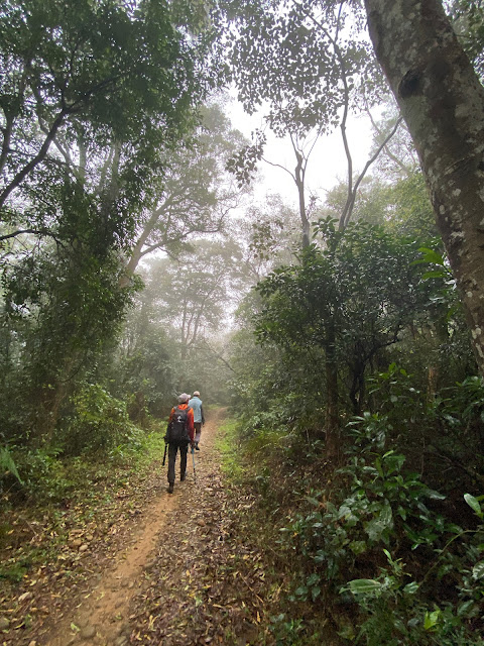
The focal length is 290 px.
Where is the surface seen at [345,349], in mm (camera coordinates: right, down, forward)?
(1662, 430, 4590)

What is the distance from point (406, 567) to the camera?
8.61ft

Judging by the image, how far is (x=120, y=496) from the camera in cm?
555

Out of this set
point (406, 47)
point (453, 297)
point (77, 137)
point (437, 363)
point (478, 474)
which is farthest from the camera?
point (77, 137)

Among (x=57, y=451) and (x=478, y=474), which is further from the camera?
(x=57, y=451)

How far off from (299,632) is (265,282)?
445cm

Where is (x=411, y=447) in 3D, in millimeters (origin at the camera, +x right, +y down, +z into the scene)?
(1950, 1430, 3277)

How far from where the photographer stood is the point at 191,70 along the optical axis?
6.06 metres

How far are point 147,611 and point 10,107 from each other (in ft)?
24.1

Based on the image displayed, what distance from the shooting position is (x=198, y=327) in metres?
28.7

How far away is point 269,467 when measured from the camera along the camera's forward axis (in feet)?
18.3

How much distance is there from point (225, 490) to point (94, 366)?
14.7 ft

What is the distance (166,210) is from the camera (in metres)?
13.4

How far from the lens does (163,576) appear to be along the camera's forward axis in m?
3.45

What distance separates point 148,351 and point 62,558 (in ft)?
42.1

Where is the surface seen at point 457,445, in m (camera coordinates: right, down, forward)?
(2.24, 1.28, 2.97)

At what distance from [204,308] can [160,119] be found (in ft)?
66.9

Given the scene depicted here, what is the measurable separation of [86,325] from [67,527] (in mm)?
3446

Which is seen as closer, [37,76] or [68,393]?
[37,76]

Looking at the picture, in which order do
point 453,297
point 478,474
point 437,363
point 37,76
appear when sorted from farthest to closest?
point 37,76 > point 437,363 > point 453,297 > point 478,474

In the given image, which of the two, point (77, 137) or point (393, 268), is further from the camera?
point (77, 137)

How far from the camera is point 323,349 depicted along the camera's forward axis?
5.30 metres

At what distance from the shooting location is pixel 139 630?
2.75 meters
